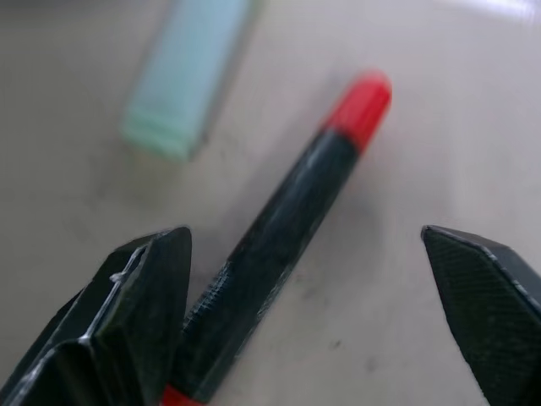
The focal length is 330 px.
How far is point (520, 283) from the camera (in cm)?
6.3
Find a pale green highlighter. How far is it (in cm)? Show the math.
Position in the image: (167, 109)
Opposite edges: (151, 55), (220, 83)
Span in pixels = √((220 − 151)² + (83 − 55)²) = 74 px
True span ≈ 2.5 cm
Distance from the camera = focal length × true span ÷ span in pixels = 330 × 2.5 ÷ 74 = 11.1 cm
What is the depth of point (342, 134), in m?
0.109
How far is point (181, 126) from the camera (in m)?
0.109
